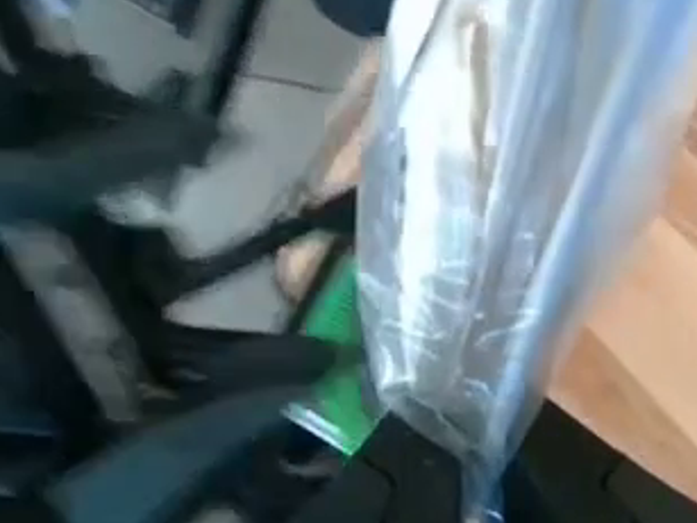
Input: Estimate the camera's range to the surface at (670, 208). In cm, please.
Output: That's 46 cm.
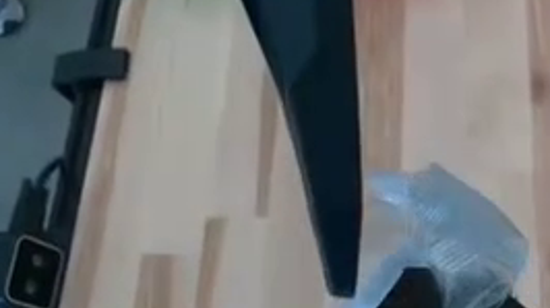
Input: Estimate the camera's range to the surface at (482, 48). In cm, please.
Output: That's 46 cm.
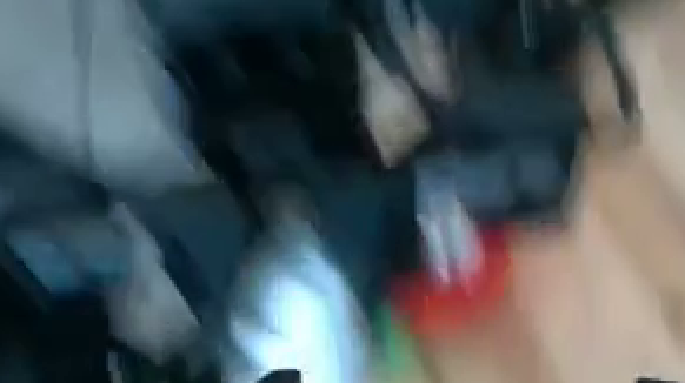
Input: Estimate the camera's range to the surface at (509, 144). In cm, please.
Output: That's 22 cm.
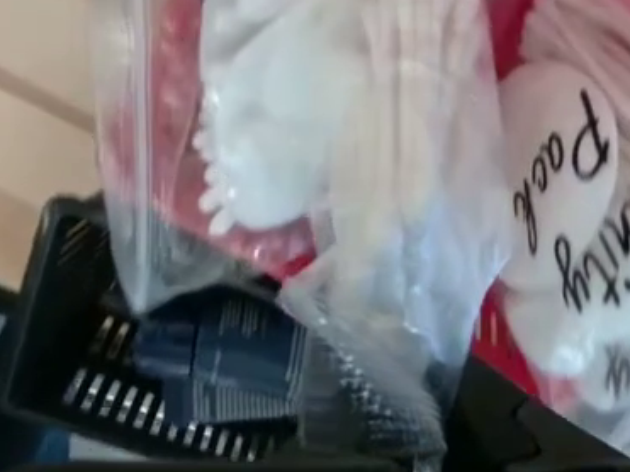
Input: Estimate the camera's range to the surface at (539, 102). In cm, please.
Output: That's 14 cm.
